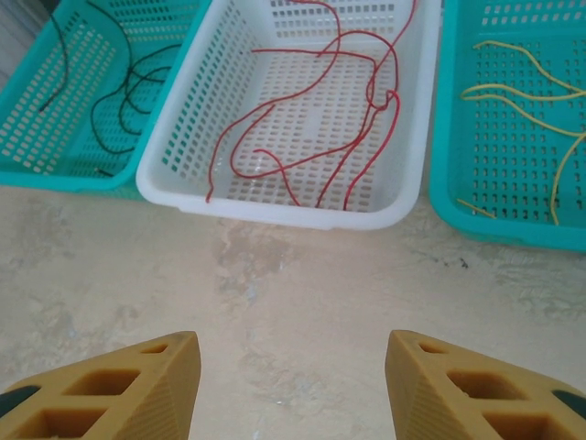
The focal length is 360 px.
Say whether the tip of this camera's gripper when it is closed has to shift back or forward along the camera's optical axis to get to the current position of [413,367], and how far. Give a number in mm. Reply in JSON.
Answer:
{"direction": "back", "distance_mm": 19}

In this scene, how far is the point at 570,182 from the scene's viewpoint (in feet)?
1.153

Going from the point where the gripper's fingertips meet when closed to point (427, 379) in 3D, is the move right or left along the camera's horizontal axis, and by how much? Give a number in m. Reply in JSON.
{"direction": "right", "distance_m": 0.025}

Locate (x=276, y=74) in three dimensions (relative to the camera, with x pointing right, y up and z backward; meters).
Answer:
(-0.019, 0.200, -0.504)

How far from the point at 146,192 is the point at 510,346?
0.355 m

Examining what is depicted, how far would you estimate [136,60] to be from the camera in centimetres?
59.8

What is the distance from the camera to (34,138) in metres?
0.500

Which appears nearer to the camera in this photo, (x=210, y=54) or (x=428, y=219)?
(x=428, y=219)

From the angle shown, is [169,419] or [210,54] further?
[210,54]

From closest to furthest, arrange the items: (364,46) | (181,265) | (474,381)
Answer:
1. (474,381)
2. (181,265)
3. (364,46)

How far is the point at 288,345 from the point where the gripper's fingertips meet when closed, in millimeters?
277

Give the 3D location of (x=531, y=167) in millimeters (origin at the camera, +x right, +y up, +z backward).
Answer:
(247, 52, -366)

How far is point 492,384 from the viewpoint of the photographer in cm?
7.1

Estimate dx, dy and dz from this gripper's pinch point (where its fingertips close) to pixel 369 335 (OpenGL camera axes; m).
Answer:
(0.074, -0.077, -0.247)

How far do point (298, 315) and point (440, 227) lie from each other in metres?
0.171

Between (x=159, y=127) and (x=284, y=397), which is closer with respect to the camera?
(x=284, y=397)

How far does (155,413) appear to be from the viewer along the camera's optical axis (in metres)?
0.068

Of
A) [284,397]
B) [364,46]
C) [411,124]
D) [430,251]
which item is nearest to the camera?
[411,124]

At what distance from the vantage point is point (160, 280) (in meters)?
0.419

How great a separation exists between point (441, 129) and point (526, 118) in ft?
0.558

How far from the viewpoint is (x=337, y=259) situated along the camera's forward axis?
0.379 meters

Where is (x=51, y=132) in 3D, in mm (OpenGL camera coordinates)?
(-347, 124, -519)

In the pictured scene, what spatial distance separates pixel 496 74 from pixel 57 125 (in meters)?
0.599

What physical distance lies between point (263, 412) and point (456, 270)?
0.227 m

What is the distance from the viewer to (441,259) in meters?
0.354

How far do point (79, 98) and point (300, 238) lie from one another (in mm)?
426

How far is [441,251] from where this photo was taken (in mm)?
357
